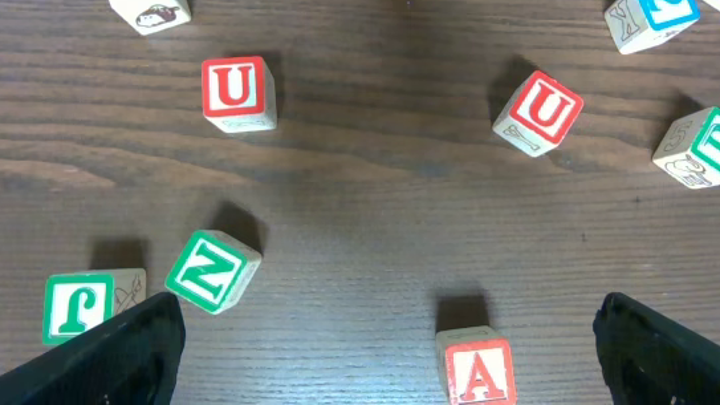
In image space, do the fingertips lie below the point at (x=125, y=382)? No.
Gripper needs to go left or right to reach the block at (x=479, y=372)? Right for the block at (x=479, y=372).
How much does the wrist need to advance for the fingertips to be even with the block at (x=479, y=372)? The block at (x=479, y=372): 0.063 m.
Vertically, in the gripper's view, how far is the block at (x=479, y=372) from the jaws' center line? Move 0.097 m down.
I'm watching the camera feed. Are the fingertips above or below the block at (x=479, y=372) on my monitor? The fingertips appear above the block at (x=479, y=372) in the photo.
